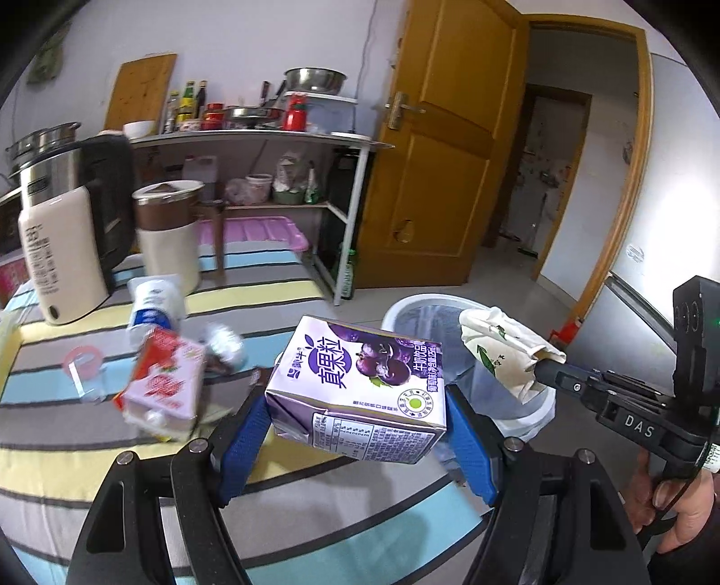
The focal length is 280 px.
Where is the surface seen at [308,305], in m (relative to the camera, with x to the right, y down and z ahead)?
(-0.059, -0.010, 0.339)

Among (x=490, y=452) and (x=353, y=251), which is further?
(x=353, y=251)

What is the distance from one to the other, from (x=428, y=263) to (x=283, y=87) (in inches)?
47.39

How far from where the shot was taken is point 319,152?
1.189m

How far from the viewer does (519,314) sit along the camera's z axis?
160.5 cm

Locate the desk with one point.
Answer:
[83,469]

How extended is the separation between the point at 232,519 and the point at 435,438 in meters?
0.141

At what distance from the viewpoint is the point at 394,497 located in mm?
165

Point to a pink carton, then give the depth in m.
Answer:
(164,382), 0.147 m

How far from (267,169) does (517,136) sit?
2616 millimetres

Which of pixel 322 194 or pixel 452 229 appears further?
pixel 452 229

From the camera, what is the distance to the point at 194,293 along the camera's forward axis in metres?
0.314

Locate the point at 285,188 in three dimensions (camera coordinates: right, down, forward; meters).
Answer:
(-0.312, -0.550, 1.098)

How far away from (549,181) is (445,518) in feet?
13.092

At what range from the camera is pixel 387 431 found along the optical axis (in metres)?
0.098

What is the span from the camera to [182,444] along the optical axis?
6.32 inches

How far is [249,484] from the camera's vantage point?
0.152 metres

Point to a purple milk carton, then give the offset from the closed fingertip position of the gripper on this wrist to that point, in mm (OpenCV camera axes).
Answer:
(360, 382), offset (2, -8, -22)

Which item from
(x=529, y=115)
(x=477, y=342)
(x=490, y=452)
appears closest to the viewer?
(x=490, y=452)

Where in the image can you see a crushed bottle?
(153, 306)

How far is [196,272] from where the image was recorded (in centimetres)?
31.2
